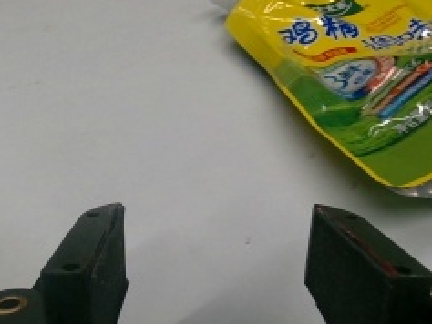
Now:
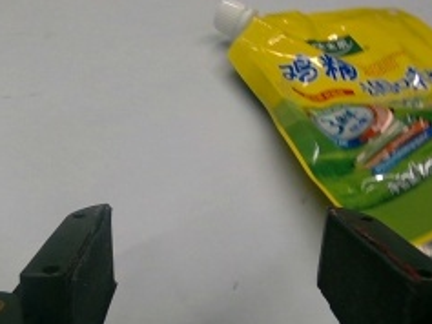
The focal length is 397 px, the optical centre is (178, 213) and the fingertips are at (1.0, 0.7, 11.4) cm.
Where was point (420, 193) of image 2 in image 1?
[429, 130]
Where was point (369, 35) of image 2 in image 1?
out of view
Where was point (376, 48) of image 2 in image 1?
[376, 5]
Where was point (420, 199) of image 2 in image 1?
[430, 135]
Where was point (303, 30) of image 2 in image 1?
out of view
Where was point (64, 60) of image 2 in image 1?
[65, 49]
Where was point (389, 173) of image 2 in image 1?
[396, 116]
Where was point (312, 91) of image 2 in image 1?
[313, 52]
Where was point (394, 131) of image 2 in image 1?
[399, 76]
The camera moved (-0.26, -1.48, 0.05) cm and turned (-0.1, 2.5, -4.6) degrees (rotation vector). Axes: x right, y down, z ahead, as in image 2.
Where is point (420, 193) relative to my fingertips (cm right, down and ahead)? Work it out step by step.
Match in image 1: (429, 130)
Lens distortion: small
Corrected for the turn = (429, 130) rotated by (0.1, -2.5, 4.6) degrees = (411, 151)
Shift in y = 151 − 193 = -42 px
Pixels from centre = 151 − 213 = -62 px
Depth = (focal length × move down − pixels from centre × move ahead) / shift = (397 × (-1.48) − (-62) × 0.05) / (-42) = (-587.56 − (-3.1)) / (-42) = -584.46 / (-42) = 13.9 cm
Right of the camera = (x − centre x) × depth / focal length = (420 − 178) × 13.9 / 397 = 8.5 cm
Down from the camera = (y − centre y) × depth / focal length = (193 − 213) × 13.9 / 397 = -0.7 cm
Offset = (right, down, depth) − fingertips = (8.5, -0.7, 13.9) − (1.0, 0.7, 11.4) = (7.5, -1.4, 2.5) cm
Would the fingertips close on that exact spot? no
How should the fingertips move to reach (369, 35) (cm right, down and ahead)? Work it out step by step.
Match in image 1: out of view, so can't triangulate
Depth ≈ 24.6 cm
Right of the camera ≈ 11.9 cm
Down from the camera ≈ -11.2 cm
Offset = (right, down, depth) − fingertips = (11.9, -11.2, 24.6) − (1.0, 0.7, 11.4) = (10.9, -11.9, 13.2) cm
Would the fingertips close on that exact spot? no
